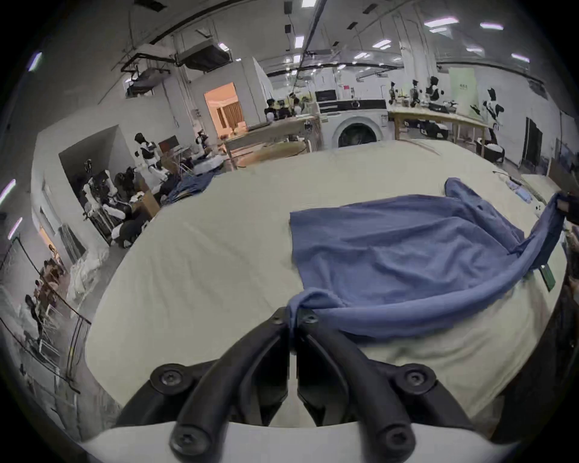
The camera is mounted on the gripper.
**Question:** With pixel (352, 180) as zero, what's the depth of pixel (371, 138)?
(1) 116.3 centimetres
(2) 212.8 centimetres
(3) 63.5 centimetres
(4) 389.4 centimetres
**Answer:** 3

**Question:** What's the depth of pixel (309, 202) in this frame?
(1) 77.3 centimetres
(2) 46.9 centimetres
(3) 209.7 centimetres
(4) 127.3 centimetres
**Answer:** 2

**Question:** Which is farther from the spot the photo was taken from, pixel (395, 253) or pixel (219, 187)?
(1) pixel (395, 253)
(2) pixel (219, 187)
**Answer:** 2

**Question:** Estimate the true distance between pixel (395, 253) and pixel (219, 187).
(1) 73.8 centimetres
(2) 266.4 centimetres
(3) 140.3 centimetres
**Answer:** 1

**Question:** So how far away from us is pixel (311, 235) in this picture?
(1) 116.8 centimetres
(2) 52.8 centimetres
(3) 78.5 centimetres
(4) 35.5 centimetres
**Answer:** 4

